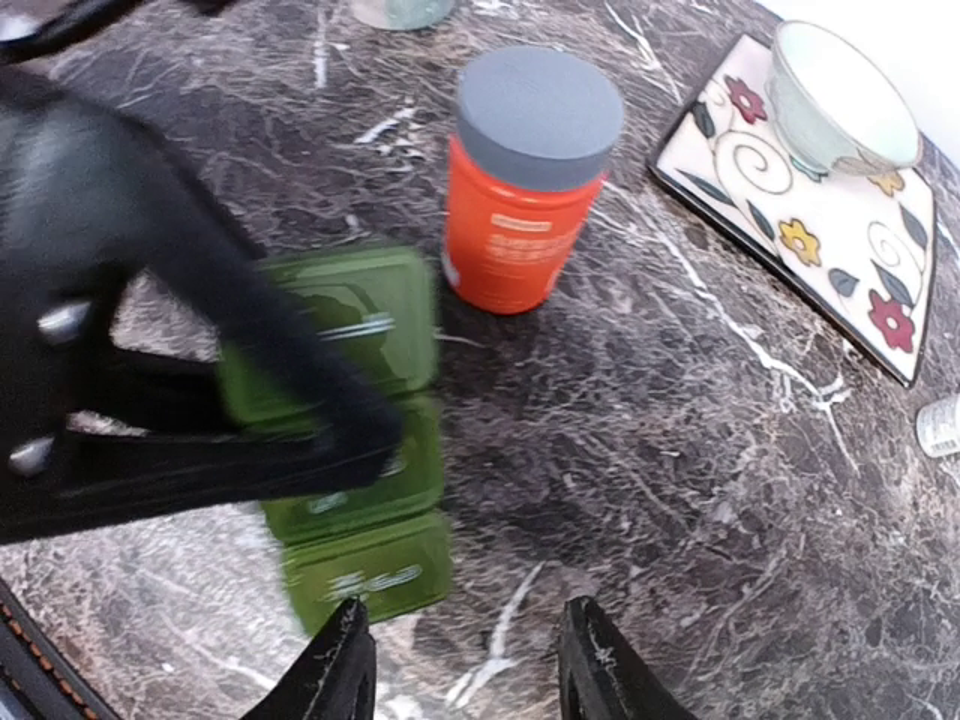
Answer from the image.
**Question:** To push the orange bottle seen at x=537, y=111 toward the flowered tile seen at x=848, y=239, should I put my hand on the left or right side of the orange bottle seen at x=537, y=111, as seen from the camera?
**Answer:** left

**Question:** Which would survive longer if the image were gradually cropped from the left: the flowered tile seen at x=848, y=239 or the orange bottle seen at x=537, y=111?
**Answer:** the flowered tile

